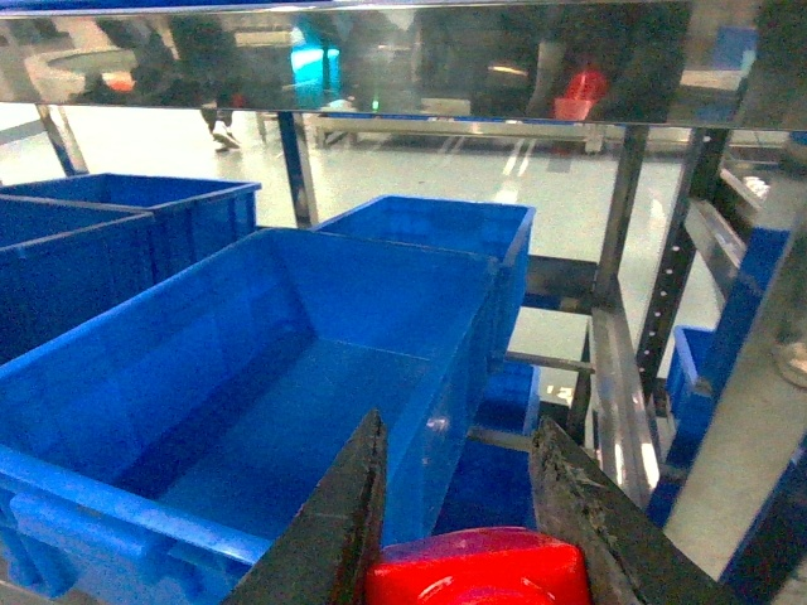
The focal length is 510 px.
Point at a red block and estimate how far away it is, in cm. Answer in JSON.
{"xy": [479, 574], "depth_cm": 7.0}
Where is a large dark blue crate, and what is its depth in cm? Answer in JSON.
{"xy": [191, 366], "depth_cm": 55.9}
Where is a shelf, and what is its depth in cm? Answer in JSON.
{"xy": [618, 214], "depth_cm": 89.4}
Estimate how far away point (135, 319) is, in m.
0.478
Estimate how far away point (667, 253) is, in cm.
87.5
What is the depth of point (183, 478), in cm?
50.5
